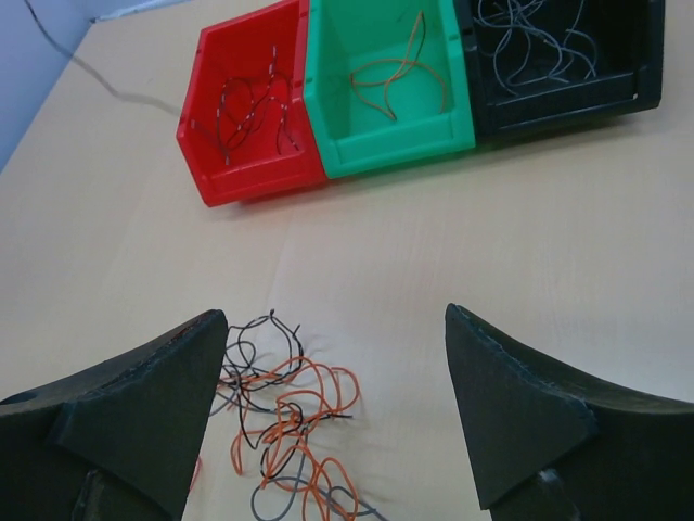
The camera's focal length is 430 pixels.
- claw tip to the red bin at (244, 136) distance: 0.35m
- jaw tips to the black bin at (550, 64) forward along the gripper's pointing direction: 0.27m
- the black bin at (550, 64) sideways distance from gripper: Right: 0.17m
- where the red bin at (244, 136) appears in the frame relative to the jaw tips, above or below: Above
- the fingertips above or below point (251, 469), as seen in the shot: Above
